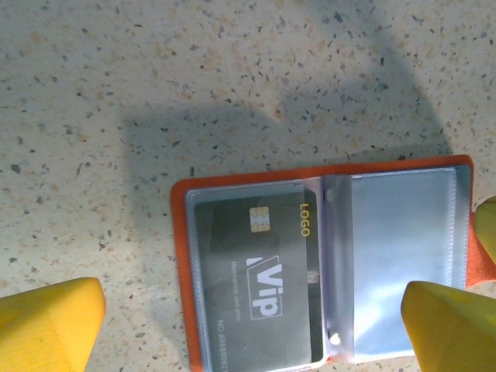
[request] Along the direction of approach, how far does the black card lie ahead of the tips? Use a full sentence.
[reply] In the gripper's forward direction, the gap from the tips to the black card measures 1.4 inches.
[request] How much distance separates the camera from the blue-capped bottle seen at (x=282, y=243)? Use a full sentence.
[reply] I can't find the blue-capped bottle in this picture.
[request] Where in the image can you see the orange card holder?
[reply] (x=180, y=255)
